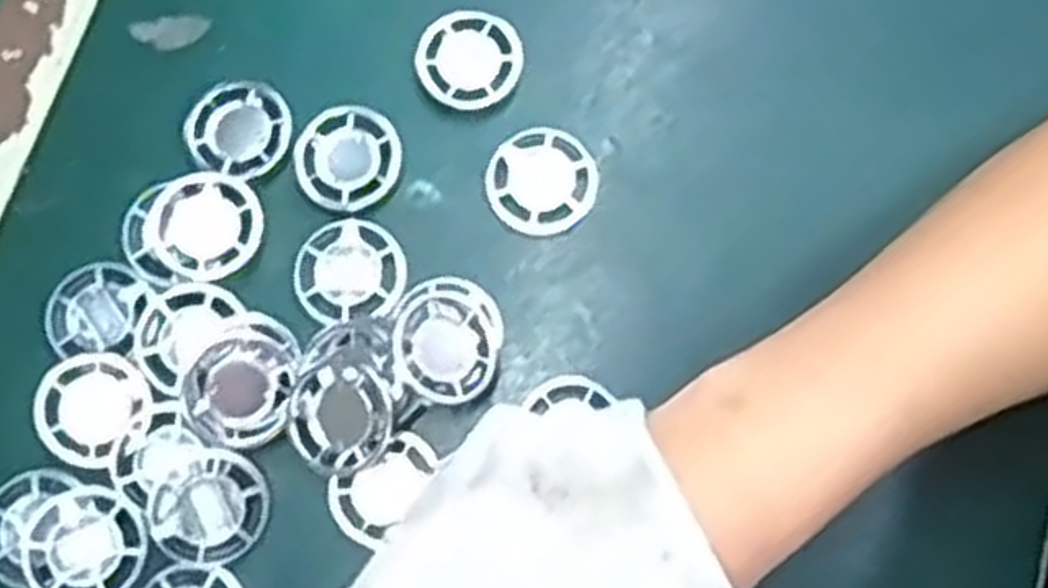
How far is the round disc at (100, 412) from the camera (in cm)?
41.8
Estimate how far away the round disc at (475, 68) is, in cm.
45.7
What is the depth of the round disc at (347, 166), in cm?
44.4
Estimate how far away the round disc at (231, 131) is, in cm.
44.8
